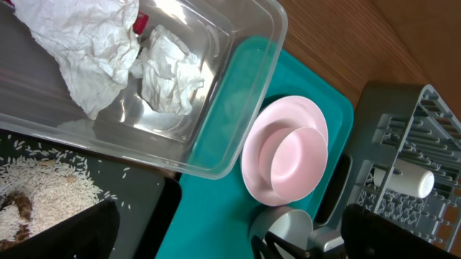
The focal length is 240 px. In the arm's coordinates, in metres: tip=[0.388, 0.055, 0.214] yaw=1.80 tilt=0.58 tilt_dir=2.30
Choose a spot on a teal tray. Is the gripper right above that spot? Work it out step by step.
Teal tray: pixel (218, 208)
Where the gripper would land: (140, 126)
Gap right in the image ≈ 0.106 m
Gap up in the image ≈ -0.138 m
Image right, in the arm's axes = (cos(yaw), sin(yaw)) = (cos(1.80), sin(1.80)) = (-0.227, 0.974)
Image up, in the arm's axes = (-sin(yaw), cos(yaw)) = (-0.974, -0.227)
Move = gap right × image right + gap up × image up = 0.106 × (-0.227, 0.974) + (-0.138) × (-0.974, -0.227) = (0.110, 0.135) m
Target = tip + move = (0.388, 0.055) + (0.110, 0.135) = (0.498, 0.190) m
Distance to move = √(0.110² + 0.135²) = 0.174 m
Lined up (within 0.02 m)? 0.174 ≥ 0.02, so no
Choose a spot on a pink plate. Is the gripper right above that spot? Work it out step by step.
Pink plate: pixel (293, 111)
Where the gripper would land: (140, 126)
Gap right in the image ≈ 0.241 m
Gap up in the image ≈ 0.007 m
Image right, in the arm's axes = (cos(yaw), sin(yaw)) = (cos(1.80), sin(1.80)) = (-0.227, 0.974)
Image up, in the arm's axes = (-sin(yaw), cos(yaw)) = (-0.974, -0.227)
Move = gap right × image right + gap up × image up = 0.241 × (-0.227, 0.974) + 0.007 × (-0.974, -0.227) = (-0.062, 0.233) m
Target = tip + move = (0.388, 0.055) + (-0.062, 0.233) = (0.326, 0.288) m
Distance to move = √((-0.062)² + 0.233²) = 0.241 m
Lined up (within 0.02 m)? 0.241 ≥ 0.02, so no
